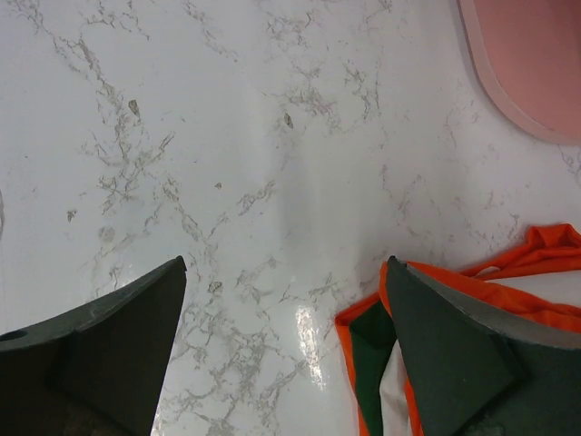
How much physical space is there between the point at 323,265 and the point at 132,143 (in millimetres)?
185

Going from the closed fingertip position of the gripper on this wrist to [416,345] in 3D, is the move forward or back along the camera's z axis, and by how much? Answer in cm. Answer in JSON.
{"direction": "back", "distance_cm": 3.4}

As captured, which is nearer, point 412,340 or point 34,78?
point 412,340

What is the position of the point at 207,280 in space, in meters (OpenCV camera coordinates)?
(-0.065, 0.049, 0.284)

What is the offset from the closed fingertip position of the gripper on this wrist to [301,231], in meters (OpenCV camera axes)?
(0.013, -0.011, 0.145)

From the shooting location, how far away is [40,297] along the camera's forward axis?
27.3cm

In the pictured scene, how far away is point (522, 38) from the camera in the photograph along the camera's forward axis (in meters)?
0.30

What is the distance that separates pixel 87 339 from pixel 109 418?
2.4cm

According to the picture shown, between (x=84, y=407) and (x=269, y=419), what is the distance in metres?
0.23

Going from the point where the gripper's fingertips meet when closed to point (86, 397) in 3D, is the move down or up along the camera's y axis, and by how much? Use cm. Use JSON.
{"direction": "down", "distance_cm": 1.9}

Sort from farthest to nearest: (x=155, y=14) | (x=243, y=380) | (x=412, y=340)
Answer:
(x=155, y=14) > (x=243, y=380) > (x=412, y=340)

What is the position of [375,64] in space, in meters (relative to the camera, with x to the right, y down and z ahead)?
(0.076, -0.136, 0.312)

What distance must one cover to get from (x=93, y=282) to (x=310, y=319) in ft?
0.57

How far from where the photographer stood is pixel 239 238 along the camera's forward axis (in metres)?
0.29

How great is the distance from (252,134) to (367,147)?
9.8 centimetres

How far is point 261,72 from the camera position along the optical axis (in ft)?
0.99

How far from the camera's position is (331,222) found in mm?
296

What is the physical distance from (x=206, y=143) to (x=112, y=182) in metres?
0.08

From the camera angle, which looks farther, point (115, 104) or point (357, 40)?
point (357, 40)

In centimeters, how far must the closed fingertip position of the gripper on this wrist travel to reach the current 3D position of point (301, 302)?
14.8

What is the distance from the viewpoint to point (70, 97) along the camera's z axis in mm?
288

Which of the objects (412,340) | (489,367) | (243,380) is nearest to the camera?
(489,367)

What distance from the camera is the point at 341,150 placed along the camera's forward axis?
0.30m

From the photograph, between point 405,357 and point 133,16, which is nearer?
point 405,357

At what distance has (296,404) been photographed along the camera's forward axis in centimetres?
28.1

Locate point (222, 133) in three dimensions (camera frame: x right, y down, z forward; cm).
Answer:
(-5.5, -7.1, 29.6)

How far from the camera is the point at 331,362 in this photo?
0.939 feet
